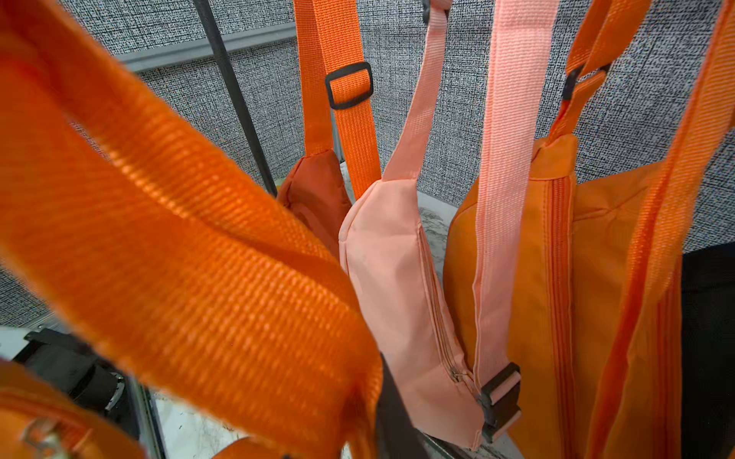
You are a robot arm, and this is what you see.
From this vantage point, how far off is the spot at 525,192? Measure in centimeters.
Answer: 16.8 cm
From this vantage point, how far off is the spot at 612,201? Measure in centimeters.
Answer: 18.1 cm
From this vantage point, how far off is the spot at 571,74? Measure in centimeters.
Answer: 16.3 cm
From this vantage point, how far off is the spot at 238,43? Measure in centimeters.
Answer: 62.4 cm
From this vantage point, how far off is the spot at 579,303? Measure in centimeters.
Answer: 19.9 cm
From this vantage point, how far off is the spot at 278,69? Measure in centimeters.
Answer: 72.7 cm
